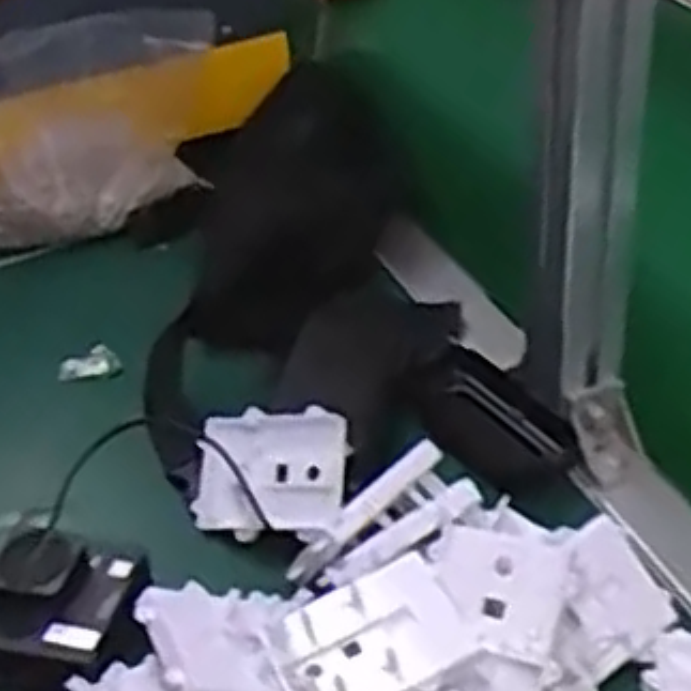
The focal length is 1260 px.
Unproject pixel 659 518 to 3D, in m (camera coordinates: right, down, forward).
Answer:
(0.164, 0.090, 0.669)

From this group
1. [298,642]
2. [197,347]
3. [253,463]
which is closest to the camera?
[298,642]

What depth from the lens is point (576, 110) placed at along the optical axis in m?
0.58

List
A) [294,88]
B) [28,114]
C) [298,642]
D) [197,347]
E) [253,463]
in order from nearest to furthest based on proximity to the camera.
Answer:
[298,642] < [253,463] < [197,347] < [28,114] < [294,88]

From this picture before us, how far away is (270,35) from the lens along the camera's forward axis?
921mm

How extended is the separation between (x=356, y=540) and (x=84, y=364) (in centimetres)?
27.1

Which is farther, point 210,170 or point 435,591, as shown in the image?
point 210,170

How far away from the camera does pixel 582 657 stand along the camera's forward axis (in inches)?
22.86

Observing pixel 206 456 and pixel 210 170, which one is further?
pixel 210 170

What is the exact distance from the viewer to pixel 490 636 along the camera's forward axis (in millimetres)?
558

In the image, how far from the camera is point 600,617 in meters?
0.59

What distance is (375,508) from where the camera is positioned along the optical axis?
2.006 ft

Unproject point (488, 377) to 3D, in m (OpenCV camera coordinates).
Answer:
(0.084, 0.019, 0.749)

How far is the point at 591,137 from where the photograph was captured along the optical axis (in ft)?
1.96

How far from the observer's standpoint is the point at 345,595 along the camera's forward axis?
0.56 metres

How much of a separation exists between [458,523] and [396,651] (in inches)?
2.88

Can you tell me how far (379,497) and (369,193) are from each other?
1.041 ft

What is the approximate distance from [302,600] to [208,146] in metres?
0.46

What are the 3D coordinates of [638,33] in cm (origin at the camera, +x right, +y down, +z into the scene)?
(13.3, -14.2, 57.4)

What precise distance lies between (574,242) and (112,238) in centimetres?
39.4

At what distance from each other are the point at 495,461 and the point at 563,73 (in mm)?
227

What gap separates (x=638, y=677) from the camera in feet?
1.91
